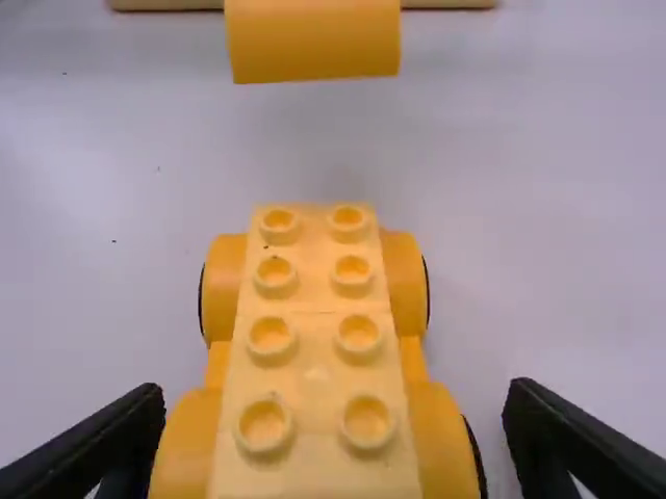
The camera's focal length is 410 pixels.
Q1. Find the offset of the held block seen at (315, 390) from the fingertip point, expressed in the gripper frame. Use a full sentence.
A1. The end effector reaches the held block seen at (315, 390) with its fingertips after moving 0.4 centimeters to the left, 2.1 centimeters up and 1.8 centimeters back.

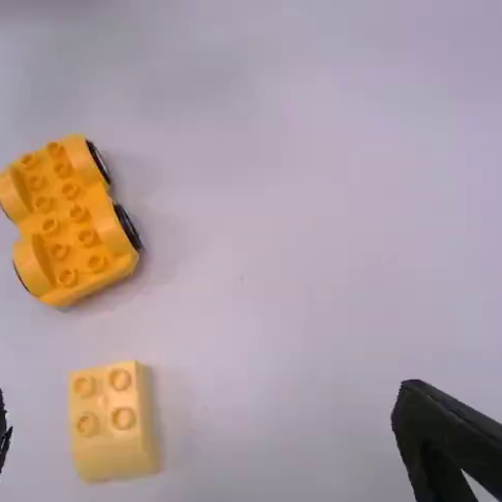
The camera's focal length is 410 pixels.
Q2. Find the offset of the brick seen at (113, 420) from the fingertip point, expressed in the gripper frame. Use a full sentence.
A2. The end effector reaches the brick seen at (113, 420) with its fingertips after moving 3.6 centimeters to the left, 6.2 centimeters down and 5.1 centimeters forward.

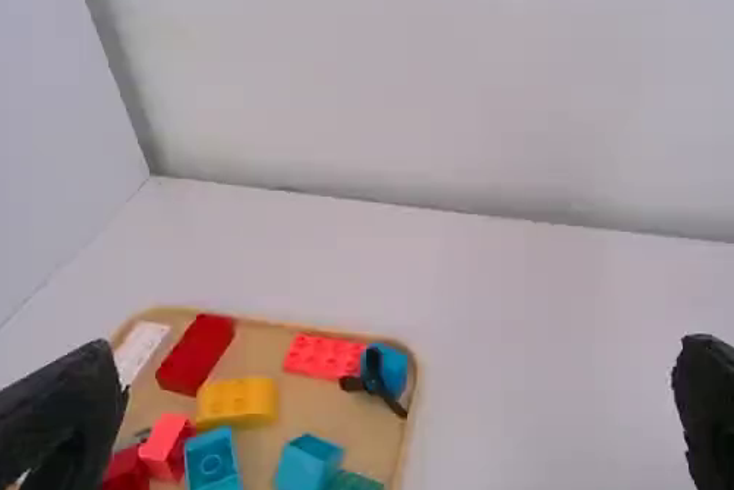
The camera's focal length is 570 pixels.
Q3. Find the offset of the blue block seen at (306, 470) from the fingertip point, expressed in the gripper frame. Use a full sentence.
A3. The end effector reaches the blue block seen at (306, 470) with its fingertips after moving 5.8 centimeters to the left, 26.7 centimeters down and 17.1 centimeters forward.

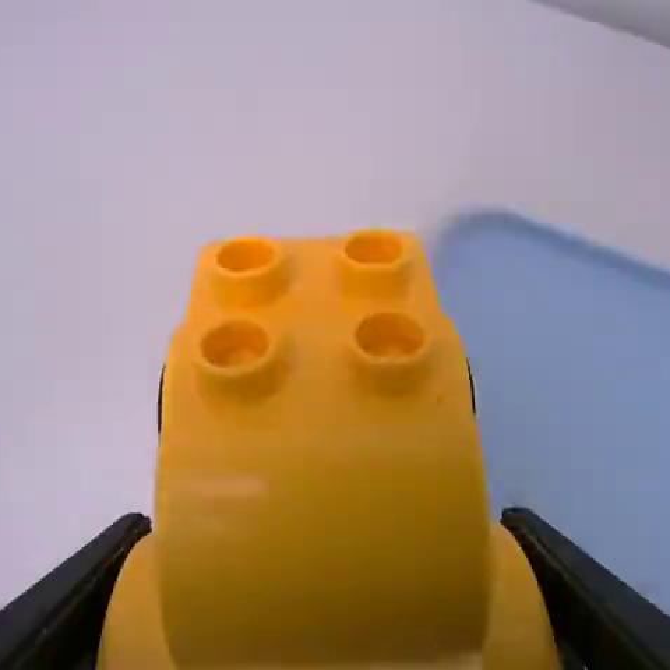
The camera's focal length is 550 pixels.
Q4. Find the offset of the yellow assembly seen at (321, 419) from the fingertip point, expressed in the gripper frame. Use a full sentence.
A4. The end effector reaches the yellow assembly seen at (321, 419) with its fingertips after moving 0.1 centimeters to the left, 3.6 centimeters up and 1.6 centimeters back.

